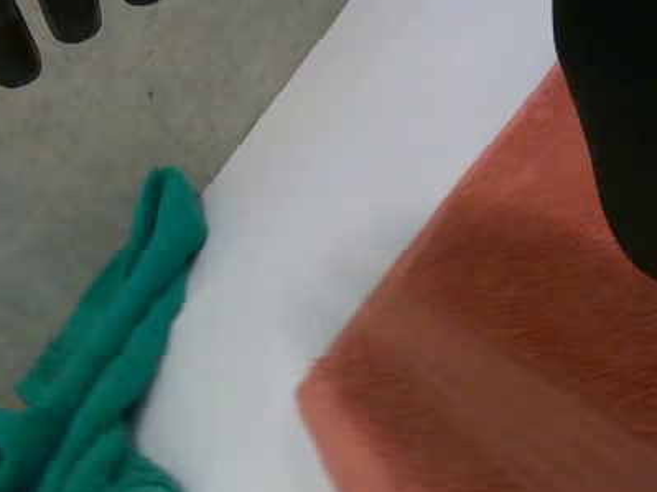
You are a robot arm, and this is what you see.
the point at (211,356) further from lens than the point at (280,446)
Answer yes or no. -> yes
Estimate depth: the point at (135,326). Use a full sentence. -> The camera sees the point at (135,326) at a depth of 0.469 meters.
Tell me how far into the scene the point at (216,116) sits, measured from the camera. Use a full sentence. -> The depth of the point at (216,116) is 0.630 meters.
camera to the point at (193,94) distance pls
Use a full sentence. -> The depth of the point at (193,94) is 0.616 meters.
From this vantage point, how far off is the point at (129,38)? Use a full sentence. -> The point at (129,38) lies at roughly 0.580 meters from the camera.
